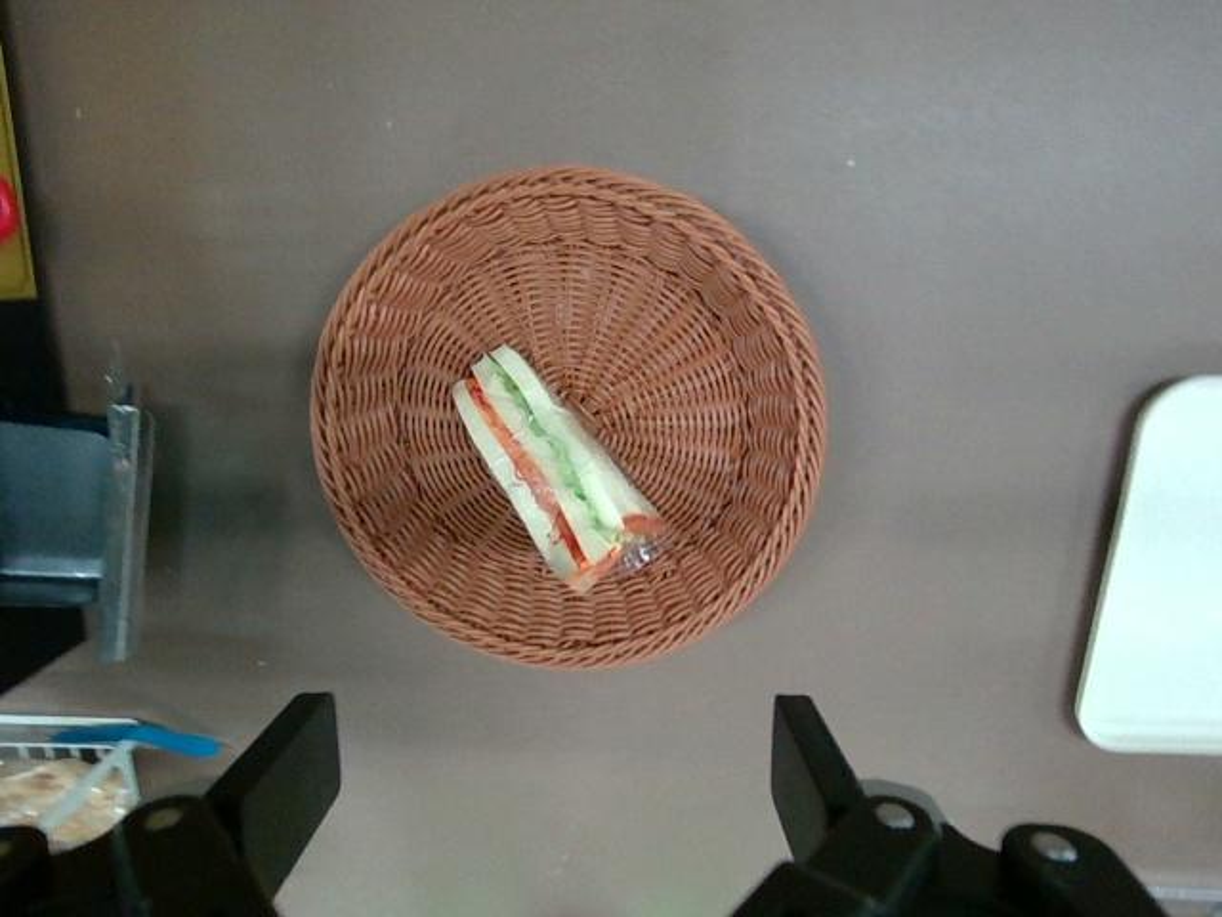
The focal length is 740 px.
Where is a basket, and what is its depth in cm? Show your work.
Position in the image: (631, 295)
Edges: (312, 417), (823, 417)
Apparent size = 823 - 312 = 511 px
Real size ≈ 28.9 cm
Distance = focal length × real size / apparent size = 740 × 28.9 / 511 = 41.9 cm
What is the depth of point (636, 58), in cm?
41.0
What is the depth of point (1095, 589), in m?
0.496
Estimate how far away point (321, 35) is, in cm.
41.2
